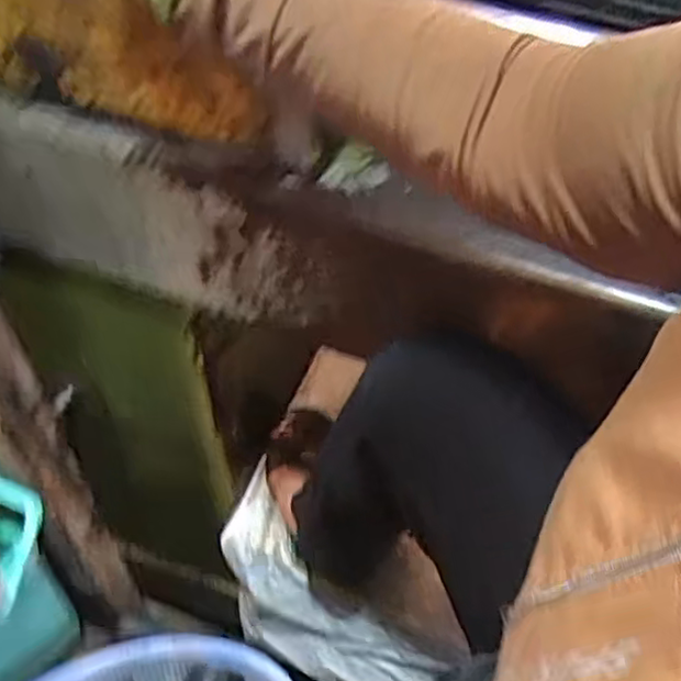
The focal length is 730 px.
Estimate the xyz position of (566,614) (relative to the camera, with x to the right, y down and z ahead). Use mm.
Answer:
(77, 93, 229)

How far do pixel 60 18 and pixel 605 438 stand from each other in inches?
24.27

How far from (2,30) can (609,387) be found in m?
0.645

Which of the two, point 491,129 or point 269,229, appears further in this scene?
point 269,229

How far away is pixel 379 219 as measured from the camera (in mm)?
660

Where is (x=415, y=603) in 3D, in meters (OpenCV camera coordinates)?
(0.095, 0.333, 0.877)

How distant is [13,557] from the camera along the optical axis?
0.669 meters

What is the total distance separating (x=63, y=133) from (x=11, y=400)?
0.252 metres

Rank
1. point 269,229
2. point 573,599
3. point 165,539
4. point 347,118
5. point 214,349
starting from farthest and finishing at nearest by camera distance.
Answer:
point 165,539
point 214,349
point 269,229
point 347,118
point 573,599

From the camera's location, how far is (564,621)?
227 mm

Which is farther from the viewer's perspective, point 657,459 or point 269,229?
point 269,229

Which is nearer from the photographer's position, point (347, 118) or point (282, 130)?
point (347, 118)

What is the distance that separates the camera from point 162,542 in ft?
3.626

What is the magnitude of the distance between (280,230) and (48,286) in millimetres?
302

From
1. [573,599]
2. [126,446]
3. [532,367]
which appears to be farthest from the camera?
[126,446]

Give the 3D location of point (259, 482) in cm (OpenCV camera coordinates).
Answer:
(-10.1, 19.9, 100.5)

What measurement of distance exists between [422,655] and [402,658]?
0.120ft

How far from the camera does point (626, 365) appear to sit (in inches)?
23.37

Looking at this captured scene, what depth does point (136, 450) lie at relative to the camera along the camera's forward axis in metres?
0.971

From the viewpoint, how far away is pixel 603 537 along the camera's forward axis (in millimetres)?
242

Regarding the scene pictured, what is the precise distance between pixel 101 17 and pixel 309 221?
7.84 inches

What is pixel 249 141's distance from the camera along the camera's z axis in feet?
2.221

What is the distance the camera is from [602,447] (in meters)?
0.286
